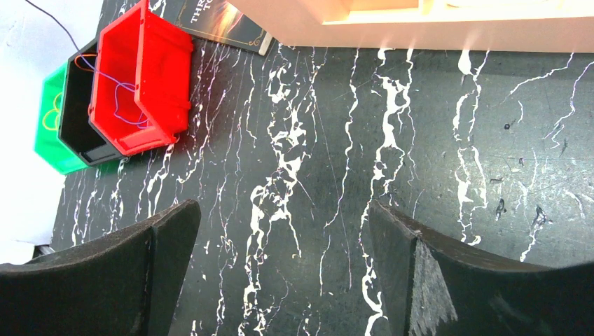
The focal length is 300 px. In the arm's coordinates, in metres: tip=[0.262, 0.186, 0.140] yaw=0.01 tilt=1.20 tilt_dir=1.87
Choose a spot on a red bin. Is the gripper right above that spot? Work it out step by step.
Red bin: at (145, 49)
Where the gripper would land: (377, 219)
Error right in the image ≈ -0.246 m
Error up in the image ≈ 0.213 m
Image right, in the arm's axes = (cos(yaw), sin(yaw)) = (cos(0.01), sin(0.01)) = (1.000, 0.010)
Image up, in the arm's axes = (-sin(yaw), cos(yaw)) = (-0.010, 1.000)
Move = error right × image right + error up × image up = -0.246 × (1.000, 0.010) + 0.213 × (-0.010, 1.000) = (-0.248, 0.211) m
Goal = tip + move = (0.262, 0.186) + (-0.248, 0.211) = (0.014, 0.397) m
Distance to move = √((-0.248)² + 0.211²) = 0.326 m
Lined up (within 0.02 m)? 0.326 ≥ 0.02, so no
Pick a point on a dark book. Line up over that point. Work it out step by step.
Dark book: at (211, 20)
Where the gripper would land: (377, 219)
Error right in the image ≈ -0.207 m
Error up in the image ≈ 0.278 m
Image right, in the arm's axes = (cos(yaw), sin(yaw)) = (cos(0.01), sin(0.01)) = (1.000, 0.010)
Image up, in the arm's axes = (-sin(yaw), cos(yaw)) = (-0.010, 1.000)
Move = error right × image right + error up × image up = -0.207 × (1.000, 0.010) + 0.278 × (-0.010, 1.000) = (-0.210, 0.276) m
Goal = tip + move = (0.262, 0.186) + (-0.210, 0.276) = (0.052, 0.462) m
Distance to move = √((-0.210)² + 0.276²) = 0.347 m
Lined up before the move (within 0.02 m)? 0.347 ≥ 0.02, so no
